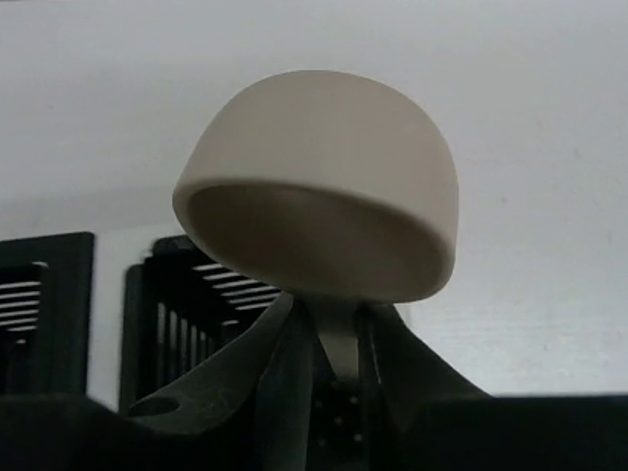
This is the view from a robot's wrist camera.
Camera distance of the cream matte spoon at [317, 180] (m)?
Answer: The depth is 0.082 metres.
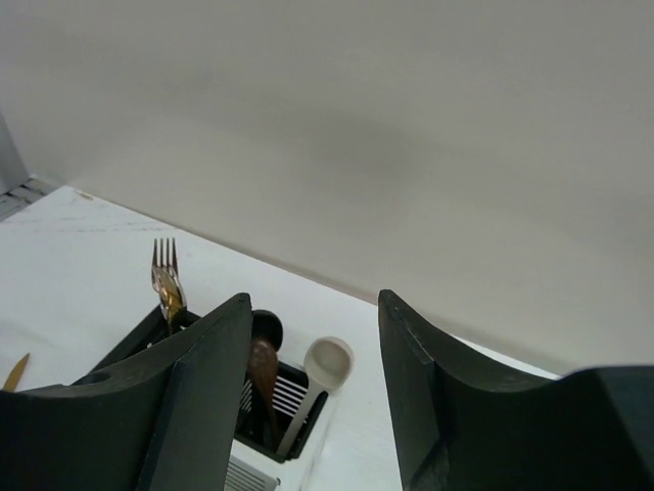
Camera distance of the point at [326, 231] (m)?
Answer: The depth is 0.599 metres.
